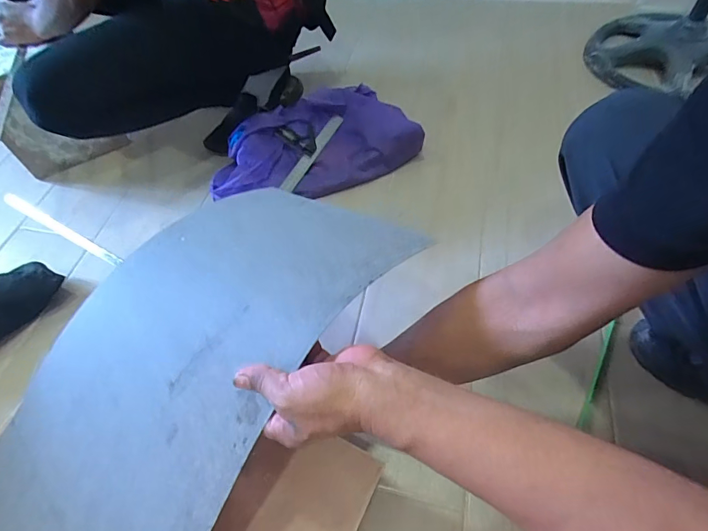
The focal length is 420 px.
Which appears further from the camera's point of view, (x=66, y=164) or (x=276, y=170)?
(x=66, y=164)

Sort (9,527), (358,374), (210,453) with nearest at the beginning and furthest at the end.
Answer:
(358,374)
(210,453)
(9,527)

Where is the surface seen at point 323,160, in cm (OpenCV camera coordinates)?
(-6.5, -22.5, 89.3)

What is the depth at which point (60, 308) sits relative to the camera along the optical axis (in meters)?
0.778

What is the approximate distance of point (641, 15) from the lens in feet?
3.600

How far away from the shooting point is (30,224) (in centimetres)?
90.8

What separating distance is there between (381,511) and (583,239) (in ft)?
1.455

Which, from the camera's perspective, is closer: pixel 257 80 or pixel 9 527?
pixel 9 527

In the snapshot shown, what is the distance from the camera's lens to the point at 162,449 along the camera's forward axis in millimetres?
414

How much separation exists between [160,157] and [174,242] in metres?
0.538

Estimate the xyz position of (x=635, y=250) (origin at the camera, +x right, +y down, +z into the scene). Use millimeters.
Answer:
(180, -10, 272)

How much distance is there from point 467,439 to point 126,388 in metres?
0.377

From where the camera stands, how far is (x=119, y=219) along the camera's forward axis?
2.961 ft

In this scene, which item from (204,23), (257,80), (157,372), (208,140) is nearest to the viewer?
(157,372)

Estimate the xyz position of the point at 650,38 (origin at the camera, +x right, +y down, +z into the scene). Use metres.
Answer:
(0.712, -0.546, 1.020)

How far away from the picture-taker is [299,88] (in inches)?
41.08

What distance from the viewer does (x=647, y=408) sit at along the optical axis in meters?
0.625

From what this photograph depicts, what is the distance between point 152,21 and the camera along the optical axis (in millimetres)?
746

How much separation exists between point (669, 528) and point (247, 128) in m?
0.879

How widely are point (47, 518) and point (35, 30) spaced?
0.912 m

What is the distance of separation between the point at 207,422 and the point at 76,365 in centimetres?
26.1

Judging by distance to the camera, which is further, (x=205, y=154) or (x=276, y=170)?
(x=205, y=154)

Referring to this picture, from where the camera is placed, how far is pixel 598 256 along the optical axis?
29.2 cm
